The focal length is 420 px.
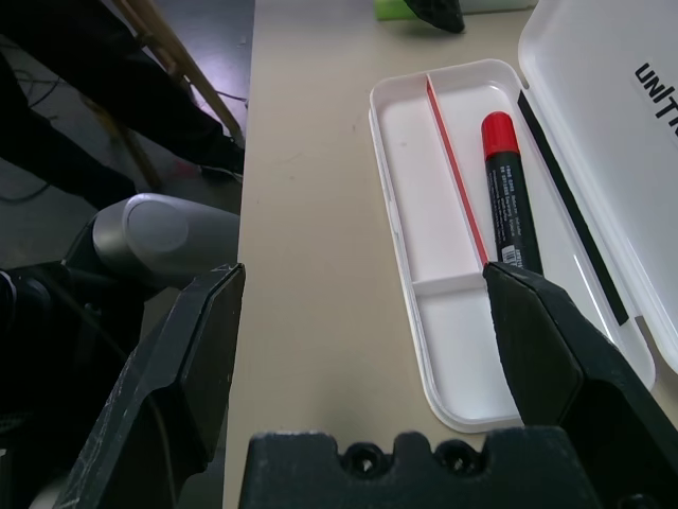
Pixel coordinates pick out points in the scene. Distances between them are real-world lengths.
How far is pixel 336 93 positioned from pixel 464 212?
0.406 ft

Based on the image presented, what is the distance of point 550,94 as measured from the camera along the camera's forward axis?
22.4 centimetres

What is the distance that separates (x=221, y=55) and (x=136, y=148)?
1.635 feet

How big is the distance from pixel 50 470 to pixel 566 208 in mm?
352

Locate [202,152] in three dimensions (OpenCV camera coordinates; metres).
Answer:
(-0.343, -0.272, 1.108)

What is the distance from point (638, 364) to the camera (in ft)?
0.542

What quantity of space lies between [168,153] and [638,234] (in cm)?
137.6

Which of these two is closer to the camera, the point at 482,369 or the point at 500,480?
the point at 500,480

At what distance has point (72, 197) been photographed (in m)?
1.385

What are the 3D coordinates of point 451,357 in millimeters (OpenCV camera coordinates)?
(51, 44, 180)

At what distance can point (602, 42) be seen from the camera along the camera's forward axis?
191 millimetres

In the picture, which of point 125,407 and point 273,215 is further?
point 273,215

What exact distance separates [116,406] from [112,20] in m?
1.003

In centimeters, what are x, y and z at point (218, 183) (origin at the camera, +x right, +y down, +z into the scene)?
(-33.9, -21.1, 125.0)

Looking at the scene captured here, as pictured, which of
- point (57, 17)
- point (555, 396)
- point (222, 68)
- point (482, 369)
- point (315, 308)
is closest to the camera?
point (555, 396)

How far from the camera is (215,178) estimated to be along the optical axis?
4.142ft

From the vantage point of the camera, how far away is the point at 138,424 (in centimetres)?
6.7

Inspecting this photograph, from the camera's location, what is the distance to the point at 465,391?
0.564 ft

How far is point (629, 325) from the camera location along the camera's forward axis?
0.169 metres

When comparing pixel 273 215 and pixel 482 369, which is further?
pixel 273 215

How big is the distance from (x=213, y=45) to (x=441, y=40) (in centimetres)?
149.8

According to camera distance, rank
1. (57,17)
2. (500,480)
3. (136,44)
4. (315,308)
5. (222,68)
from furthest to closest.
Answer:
(222,68) → (136,44) → (57,17) → (315,308) → (500,480)

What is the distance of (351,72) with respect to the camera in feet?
0.925
